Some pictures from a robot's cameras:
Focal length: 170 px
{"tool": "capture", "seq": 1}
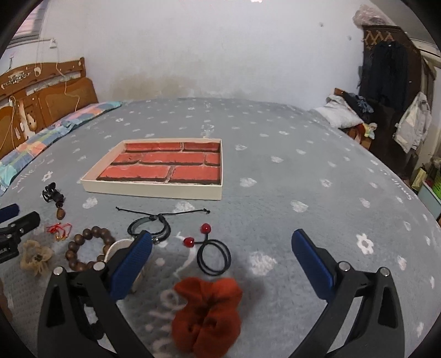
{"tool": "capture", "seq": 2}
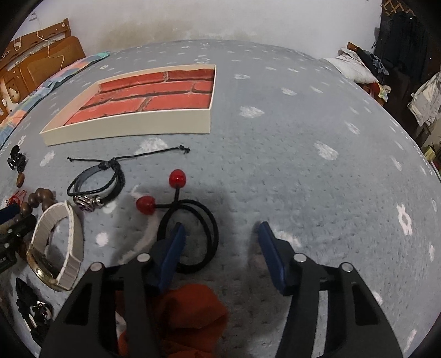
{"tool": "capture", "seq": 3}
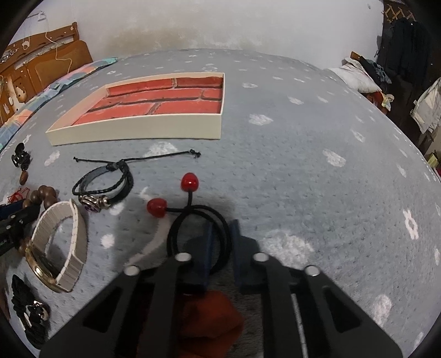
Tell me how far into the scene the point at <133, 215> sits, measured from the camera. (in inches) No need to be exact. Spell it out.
five inches

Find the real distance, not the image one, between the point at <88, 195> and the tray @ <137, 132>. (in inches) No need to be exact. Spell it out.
four inches

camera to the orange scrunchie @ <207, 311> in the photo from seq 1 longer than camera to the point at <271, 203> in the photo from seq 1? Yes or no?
no

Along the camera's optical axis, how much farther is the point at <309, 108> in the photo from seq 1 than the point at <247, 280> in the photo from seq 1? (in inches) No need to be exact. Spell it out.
fifty-two inches

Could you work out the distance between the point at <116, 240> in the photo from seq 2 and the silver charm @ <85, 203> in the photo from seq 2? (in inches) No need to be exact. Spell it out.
two inches

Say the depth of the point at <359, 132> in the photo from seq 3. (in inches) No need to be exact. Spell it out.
eleven inches

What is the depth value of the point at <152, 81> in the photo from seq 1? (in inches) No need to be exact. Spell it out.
fifty-two inches

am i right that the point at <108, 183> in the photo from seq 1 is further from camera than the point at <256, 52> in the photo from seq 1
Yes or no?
no

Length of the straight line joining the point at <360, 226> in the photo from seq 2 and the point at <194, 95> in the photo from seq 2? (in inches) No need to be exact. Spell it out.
twelve inches

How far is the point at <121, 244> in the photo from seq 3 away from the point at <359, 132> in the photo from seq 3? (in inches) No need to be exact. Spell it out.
seventeen inches

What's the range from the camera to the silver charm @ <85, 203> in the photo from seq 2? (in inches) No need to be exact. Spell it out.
five inches

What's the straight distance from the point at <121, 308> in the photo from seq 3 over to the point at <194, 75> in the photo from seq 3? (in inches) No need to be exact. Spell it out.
seventeen inches

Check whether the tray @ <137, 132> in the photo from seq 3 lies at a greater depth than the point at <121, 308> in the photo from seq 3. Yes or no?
yes

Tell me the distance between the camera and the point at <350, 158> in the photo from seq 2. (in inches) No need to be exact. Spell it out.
seven inches

